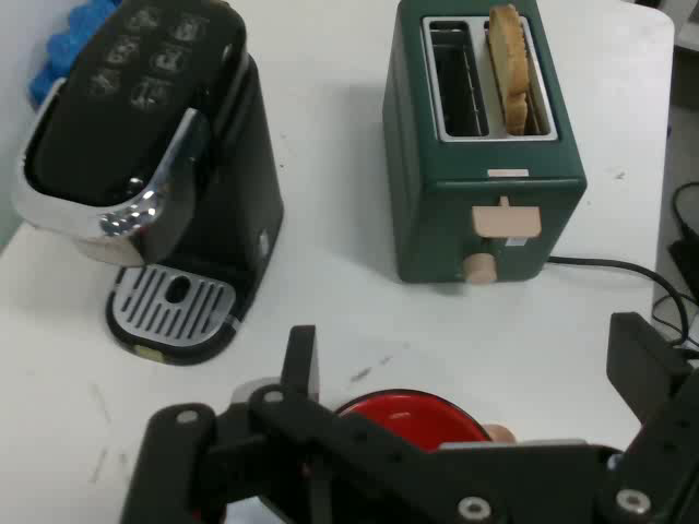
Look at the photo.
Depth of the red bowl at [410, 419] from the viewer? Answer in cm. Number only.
51.1
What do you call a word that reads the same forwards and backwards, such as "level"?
It is called a palindrome.
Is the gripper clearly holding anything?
No, its jaws are open and it isn't clearly holding anything.
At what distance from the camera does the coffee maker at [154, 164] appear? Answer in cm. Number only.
38.4
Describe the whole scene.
A black coffee machine with chrome trim and a green toaster with bread in one slot stand on a white tabletop. A red bowl-like item is partly hidden behind the dark gripper in the foreground. Some blue objects and black cables show around the edges.
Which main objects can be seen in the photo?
coffee maker, toaster, bread, red bowl, gripper, white table
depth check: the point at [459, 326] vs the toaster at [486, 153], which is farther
point at [459, 326]
